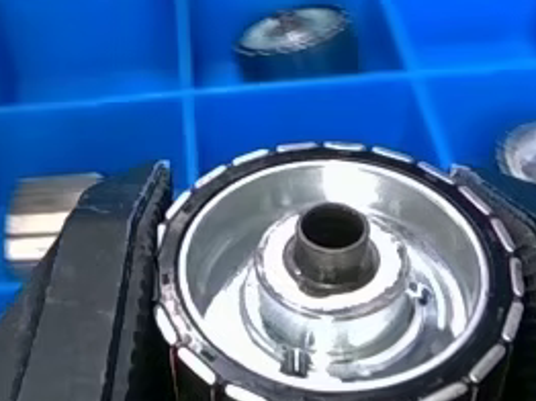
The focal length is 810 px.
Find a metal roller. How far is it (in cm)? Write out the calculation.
Position in the image: (338, 316)
Opposite edges: (168, 343), (510, 343)
Size in pixels = 510 - 168 = 342 px
Actual size ≈ 3.0 cm
Distance = focal length × actual size / size in pixels = 810 × 3.0 / 342 = 7.1 cm
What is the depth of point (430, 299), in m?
0.076
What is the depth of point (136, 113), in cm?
18.9
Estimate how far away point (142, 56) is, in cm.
23.0
